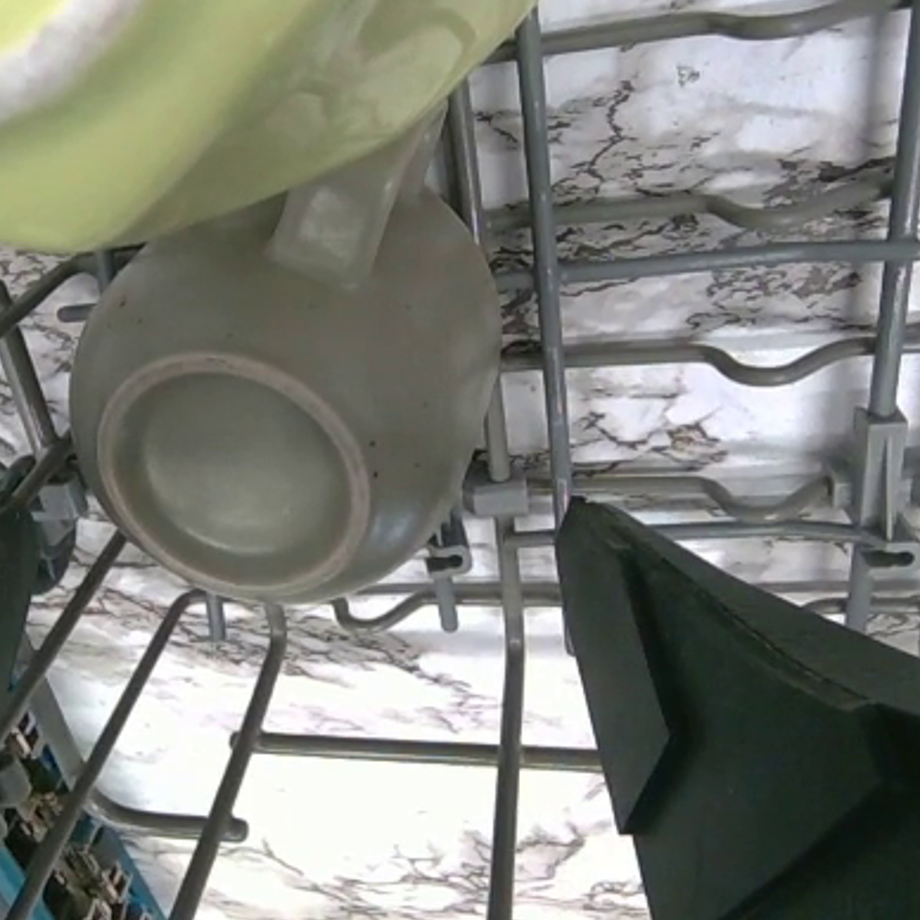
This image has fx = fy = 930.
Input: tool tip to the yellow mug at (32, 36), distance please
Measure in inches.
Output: Approximately 4.4 inches
